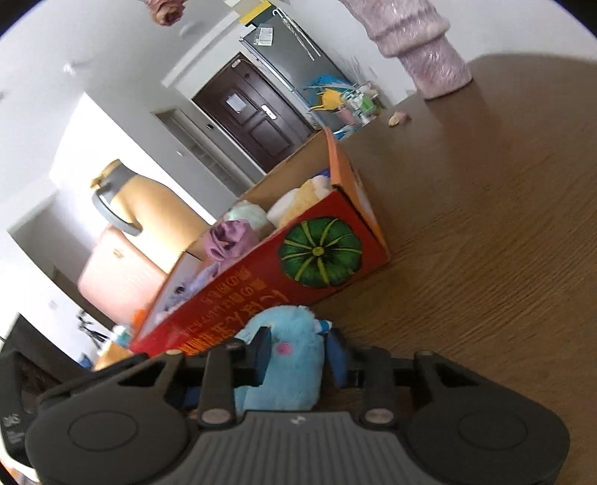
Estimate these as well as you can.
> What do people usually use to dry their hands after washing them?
A towel
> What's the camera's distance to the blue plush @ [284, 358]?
around 131mm
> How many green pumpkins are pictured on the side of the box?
One
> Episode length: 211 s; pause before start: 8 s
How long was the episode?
211 s
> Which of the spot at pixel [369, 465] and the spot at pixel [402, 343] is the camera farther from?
the spot at pixel [402, 343]
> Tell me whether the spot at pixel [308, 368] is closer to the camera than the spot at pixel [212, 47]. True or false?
true
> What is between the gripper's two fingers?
A light blue fuzzy toy
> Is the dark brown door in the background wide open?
No
